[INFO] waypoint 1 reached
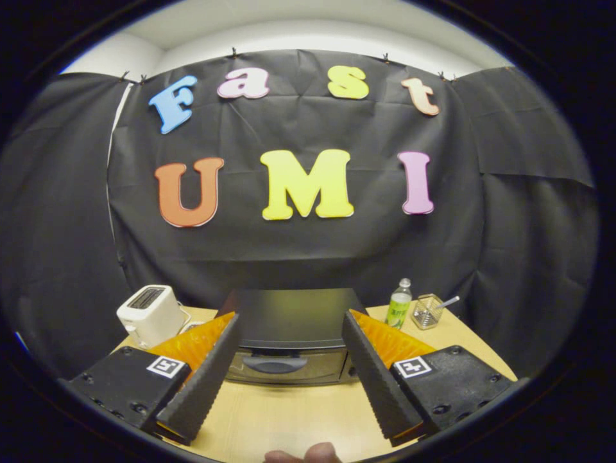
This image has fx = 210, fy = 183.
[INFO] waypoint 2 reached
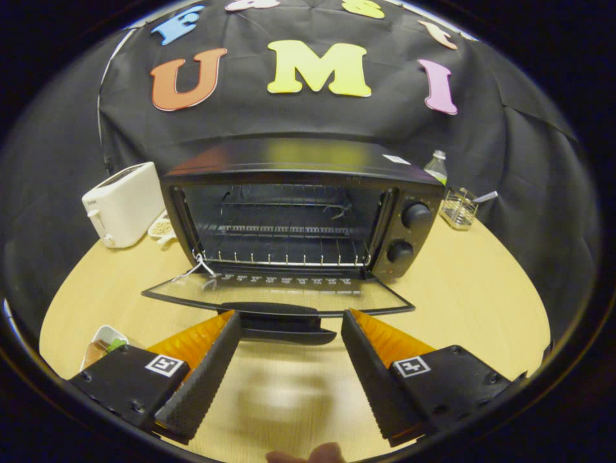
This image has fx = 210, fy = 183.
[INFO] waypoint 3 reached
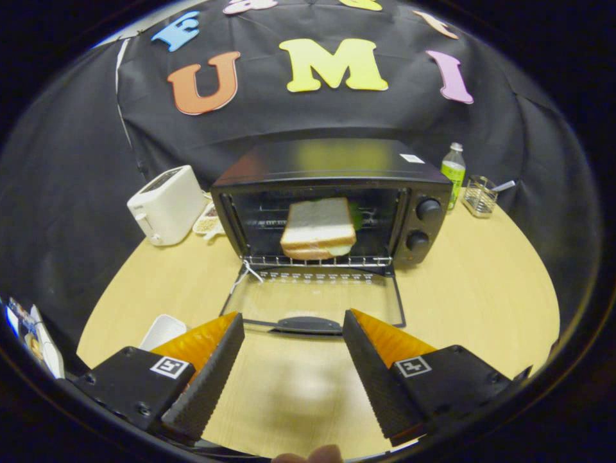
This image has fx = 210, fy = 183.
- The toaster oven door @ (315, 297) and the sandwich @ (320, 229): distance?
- About 4.9 inches.
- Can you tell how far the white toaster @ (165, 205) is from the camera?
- About 15.5 inches.
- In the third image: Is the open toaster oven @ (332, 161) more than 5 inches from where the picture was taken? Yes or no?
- Yes.
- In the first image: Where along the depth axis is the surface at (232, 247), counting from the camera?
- About 29.6 inches.
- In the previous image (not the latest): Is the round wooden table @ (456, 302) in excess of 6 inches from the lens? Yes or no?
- Yes.
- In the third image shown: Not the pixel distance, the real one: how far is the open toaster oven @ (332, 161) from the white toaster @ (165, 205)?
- About 14.7 inches.
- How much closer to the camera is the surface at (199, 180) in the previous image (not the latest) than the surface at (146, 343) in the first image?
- 6.2 inches.
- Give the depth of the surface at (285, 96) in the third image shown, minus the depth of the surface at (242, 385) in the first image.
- 9.2 inches.
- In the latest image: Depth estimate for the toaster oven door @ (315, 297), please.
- About 12.3 inches.
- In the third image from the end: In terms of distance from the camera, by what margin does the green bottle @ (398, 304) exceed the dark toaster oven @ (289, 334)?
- About 6.9 inches.
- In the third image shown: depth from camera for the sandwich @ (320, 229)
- About 11.2 inches.
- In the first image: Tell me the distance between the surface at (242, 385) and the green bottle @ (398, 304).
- About 17.9 inches.
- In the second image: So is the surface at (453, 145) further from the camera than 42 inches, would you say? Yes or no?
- No.
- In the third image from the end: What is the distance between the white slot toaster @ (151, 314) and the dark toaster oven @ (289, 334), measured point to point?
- About 14.4 inches.
